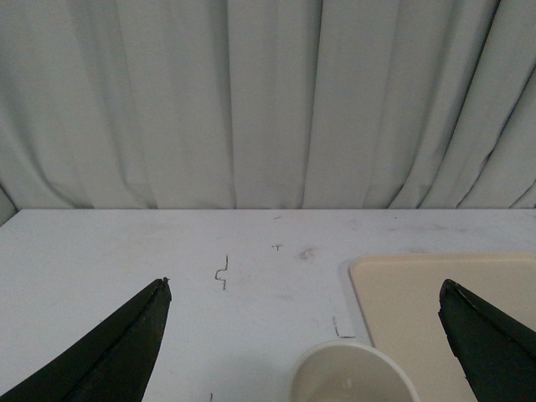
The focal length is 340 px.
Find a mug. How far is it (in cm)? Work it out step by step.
Location: (352, 373)
Opposite edges: (295, 370), (403, 370)
Span in pixels = 403 − 295 = 108 px
Real span ≈ 8.3 cm
Distance from the camera = focal length × real span / span in pixels = 340 × 8.3 / 108 = 26.1 cm
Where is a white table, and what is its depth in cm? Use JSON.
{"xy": [101, 252], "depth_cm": 50.8}
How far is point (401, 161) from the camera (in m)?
0.56
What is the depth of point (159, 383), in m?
0.33
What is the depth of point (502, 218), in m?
0.60
